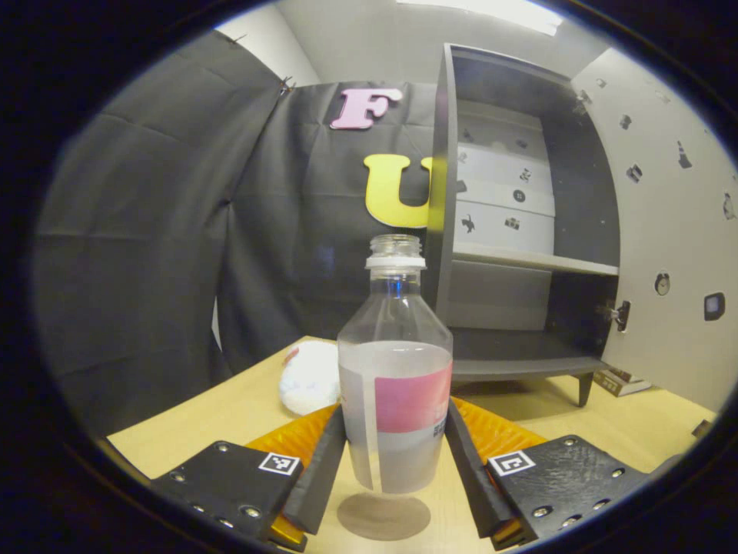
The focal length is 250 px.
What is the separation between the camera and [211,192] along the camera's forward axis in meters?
0.76

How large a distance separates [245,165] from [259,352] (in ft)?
3.01

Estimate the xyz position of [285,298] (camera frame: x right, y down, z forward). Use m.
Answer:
(-0.313, 0.088, 0.877)

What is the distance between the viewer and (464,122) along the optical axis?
0.61m

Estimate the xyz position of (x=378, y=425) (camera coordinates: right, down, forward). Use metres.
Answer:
(0.003, 0.081, 0.098)

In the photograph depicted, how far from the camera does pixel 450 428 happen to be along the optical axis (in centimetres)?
10.4

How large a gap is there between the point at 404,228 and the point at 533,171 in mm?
487

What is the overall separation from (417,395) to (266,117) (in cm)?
137.4

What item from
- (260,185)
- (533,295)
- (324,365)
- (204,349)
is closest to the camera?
(324,365)

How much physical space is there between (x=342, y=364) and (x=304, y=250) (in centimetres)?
79.1

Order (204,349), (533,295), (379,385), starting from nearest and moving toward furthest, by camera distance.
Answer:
(379,385), (533,295), (204,349)

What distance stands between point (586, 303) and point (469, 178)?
49.8 centimetres

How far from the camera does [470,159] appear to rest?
61.6 cm

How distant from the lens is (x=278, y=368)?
0.56 metres

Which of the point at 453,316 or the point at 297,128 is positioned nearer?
the point at 453,316

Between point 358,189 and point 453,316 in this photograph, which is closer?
point 453,316

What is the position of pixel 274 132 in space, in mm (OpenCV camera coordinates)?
(-457, -745, 885)

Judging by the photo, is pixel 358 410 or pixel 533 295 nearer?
pixel 358 410

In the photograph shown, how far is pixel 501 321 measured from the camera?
0.57 meters

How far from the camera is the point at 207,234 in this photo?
2.539 ft

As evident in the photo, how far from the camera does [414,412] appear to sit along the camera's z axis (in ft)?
0.32

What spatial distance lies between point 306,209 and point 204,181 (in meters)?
0.44

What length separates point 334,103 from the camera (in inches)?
34.61
